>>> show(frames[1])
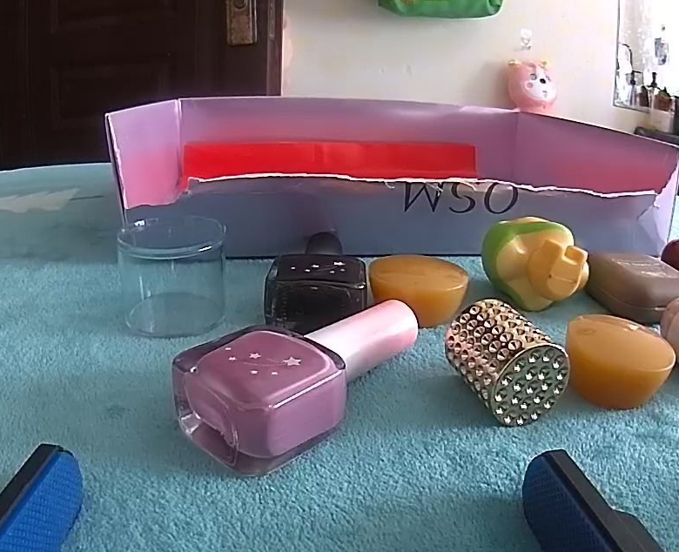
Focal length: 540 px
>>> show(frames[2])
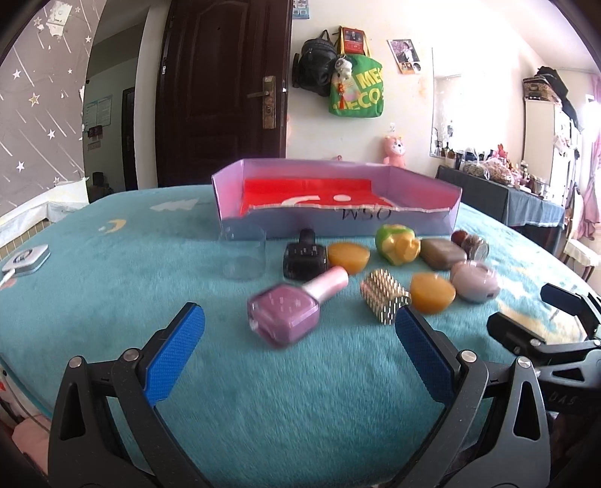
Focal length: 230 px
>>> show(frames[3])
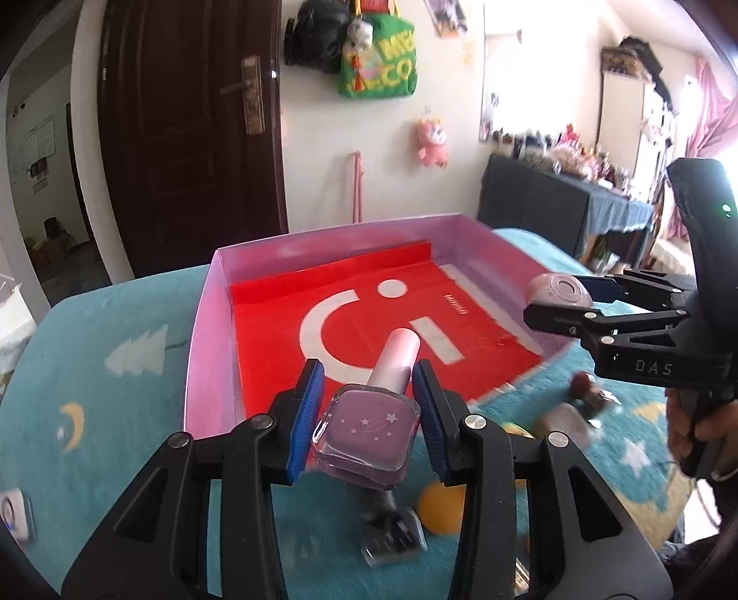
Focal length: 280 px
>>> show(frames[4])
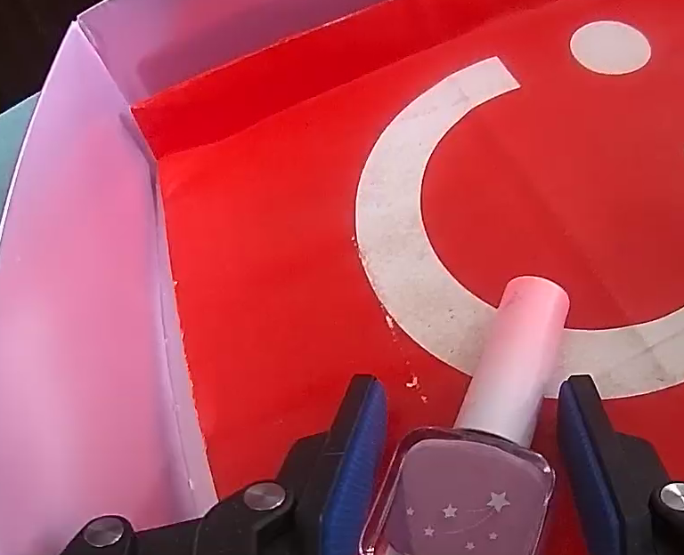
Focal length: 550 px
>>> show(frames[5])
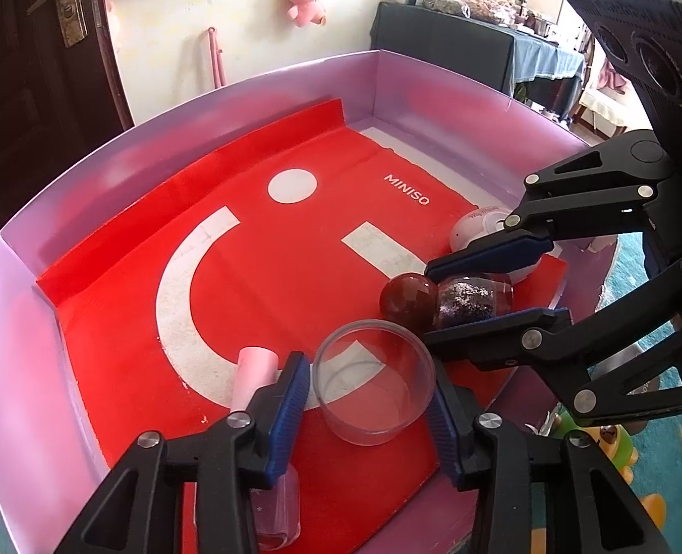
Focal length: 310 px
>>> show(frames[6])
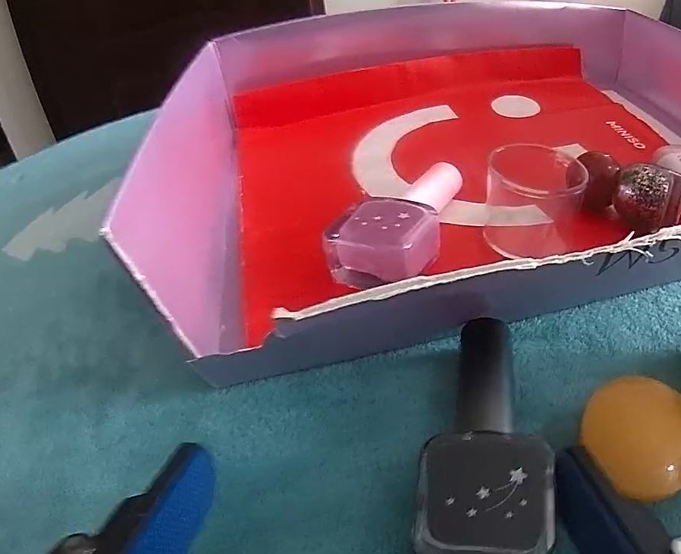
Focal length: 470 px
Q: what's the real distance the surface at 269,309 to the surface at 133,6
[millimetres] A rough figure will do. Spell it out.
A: One thousand thirteen millimetres.
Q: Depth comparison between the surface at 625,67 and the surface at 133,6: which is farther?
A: The surface at 133,6.
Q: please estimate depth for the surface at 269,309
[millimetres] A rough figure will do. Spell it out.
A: One hundred seventy-two millimetres.
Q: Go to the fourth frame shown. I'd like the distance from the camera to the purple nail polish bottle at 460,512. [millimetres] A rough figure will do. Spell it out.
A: Ninety-six millimetres.
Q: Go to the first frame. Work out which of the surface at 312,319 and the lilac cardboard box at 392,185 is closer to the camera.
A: The surface at 312,319.
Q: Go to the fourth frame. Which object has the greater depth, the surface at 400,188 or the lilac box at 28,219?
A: The surface at 400,188.
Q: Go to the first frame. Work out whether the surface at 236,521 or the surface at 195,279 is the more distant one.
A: The surface at 195,279.
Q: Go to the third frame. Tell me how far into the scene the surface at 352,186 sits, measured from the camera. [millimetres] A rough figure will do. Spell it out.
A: One thousand two hundred forty-four millimetres.
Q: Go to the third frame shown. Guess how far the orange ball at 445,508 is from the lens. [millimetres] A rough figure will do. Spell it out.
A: One hundred twenty-five millimetres.
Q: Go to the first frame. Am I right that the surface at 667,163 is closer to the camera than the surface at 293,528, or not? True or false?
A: False.
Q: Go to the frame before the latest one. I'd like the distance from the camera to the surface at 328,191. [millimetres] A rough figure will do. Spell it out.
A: One hundred ninety-three millimetres.
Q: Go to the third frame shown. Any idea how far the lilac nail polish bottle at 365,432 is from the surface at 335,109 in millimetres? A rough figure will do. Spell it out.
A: One thousand two hundred forty-six millimetres.
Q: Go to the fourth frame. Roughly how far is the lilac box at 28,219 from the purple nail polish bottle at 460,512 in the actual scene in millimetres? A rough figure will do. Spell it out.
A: One hundred seventeen millimetres.
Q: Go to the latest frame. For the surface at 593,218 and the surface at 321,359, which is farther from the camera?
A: The surface at 593,218.
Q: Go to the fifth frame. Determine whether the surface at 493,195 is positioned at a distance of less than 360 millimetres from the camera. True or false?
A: True.
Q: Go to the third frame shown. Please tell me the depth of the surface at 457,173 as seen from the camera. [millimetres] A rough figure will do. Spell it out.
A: One thousand three hundred sixty-five millimetres.
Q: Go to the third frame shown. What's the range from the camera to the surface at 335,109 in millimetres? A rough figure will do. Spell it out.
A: One thousand thirteen millimetres.
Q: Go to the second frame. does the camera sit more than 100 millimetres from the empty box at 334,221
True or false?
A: True.
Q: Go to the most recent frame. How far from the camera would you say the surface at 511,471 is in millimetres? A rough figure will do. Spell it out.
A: Ninety-seven millimetres.
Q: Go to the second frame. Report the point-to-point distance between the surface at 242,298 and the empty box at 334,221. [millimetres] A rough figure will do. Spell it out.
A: One hundred twenty-nine millimetres.
